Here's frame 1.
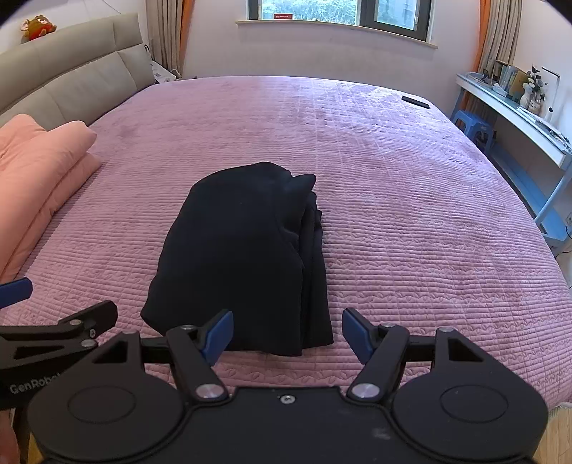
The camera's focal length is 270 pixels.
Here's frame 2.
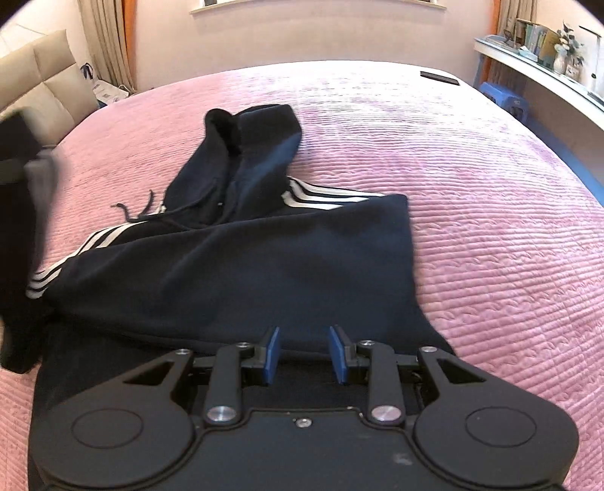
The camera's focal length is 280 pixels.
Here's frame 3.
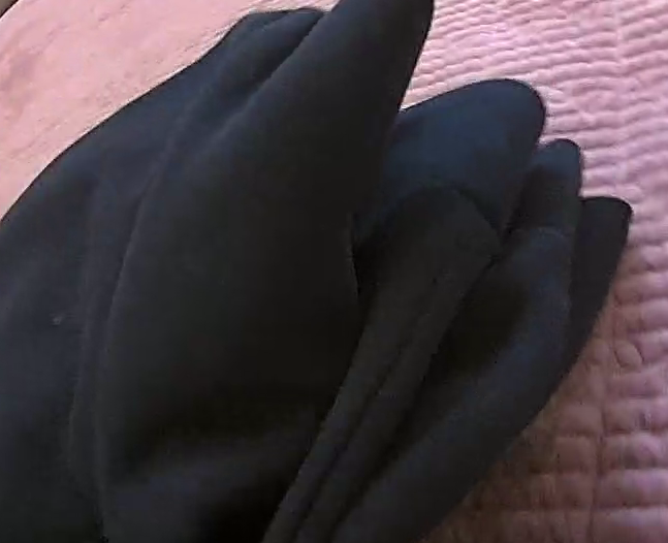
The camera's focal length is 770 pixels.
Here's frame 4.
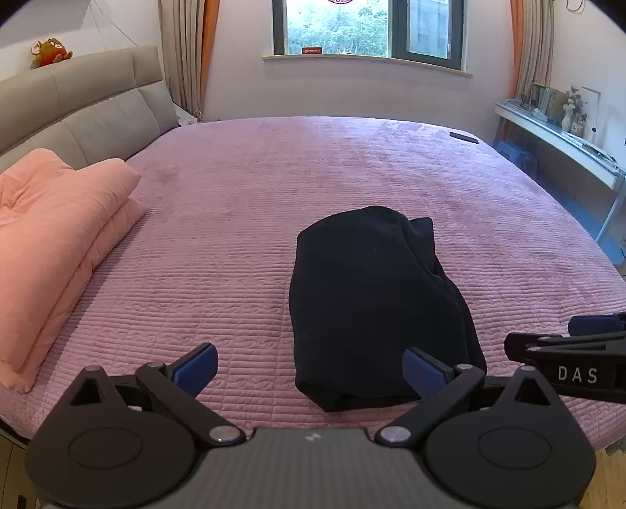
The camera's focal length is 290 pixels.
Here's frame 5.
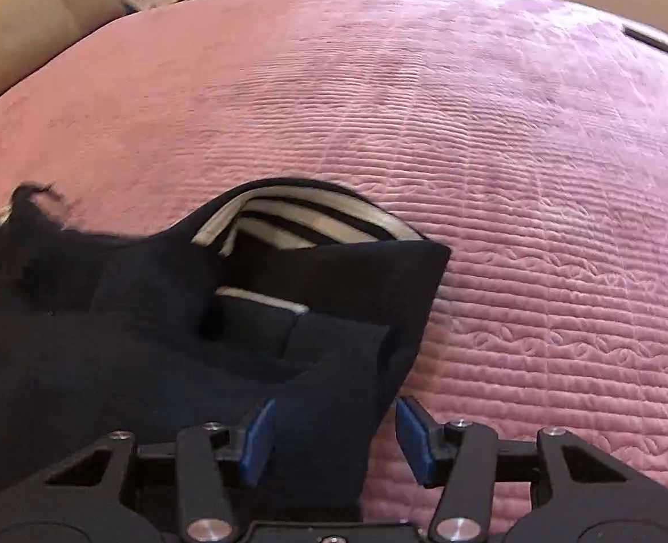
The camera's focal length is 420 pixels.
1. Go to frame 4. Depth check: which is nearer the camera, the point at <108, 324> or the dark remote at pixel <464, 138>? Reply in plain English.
The point at <108, 324>, it seems.
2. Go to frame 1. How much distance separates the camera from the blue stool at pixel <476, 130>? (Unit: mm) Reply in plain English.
Its depth is about 1503 millimetres.
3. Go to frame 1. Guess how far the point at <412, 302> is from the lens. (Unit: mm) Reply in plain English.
Estimated at 360 millimetres.
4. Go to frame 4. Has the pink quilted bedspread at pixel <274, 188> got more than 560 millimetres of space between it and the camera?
Yes.
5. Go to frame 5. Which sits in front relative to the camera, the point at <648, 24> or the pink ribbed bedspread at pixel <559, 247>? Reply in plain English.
It's the pink ribbed bedspread at pixel <559, 247>.
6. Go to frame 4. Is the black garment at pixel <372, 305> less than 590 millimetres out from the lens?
Yes.
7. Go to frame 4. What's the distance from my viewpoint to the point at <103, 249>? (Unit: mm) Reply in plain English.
The point at <103, 249> sits about 474 millimetres away.
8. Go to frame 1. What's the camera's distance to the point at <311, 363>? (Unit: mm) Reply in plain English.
Looks like 297 millimetres.
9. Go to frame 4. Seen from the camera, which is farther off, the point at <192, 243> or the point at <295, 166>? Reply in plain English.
The point at <295, 166> is deeper.
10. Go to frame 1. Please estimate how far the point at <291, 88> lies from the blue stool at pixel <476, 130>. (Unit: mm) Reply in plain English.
About 1458 millimetres.
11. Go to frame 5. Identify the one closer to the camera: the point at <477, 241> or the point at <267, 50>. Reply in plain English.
The point at <477, 241> is nearer.
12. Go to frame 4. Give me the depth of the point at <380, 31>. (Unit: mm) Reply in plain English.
About 1604 millimetres from the camera.
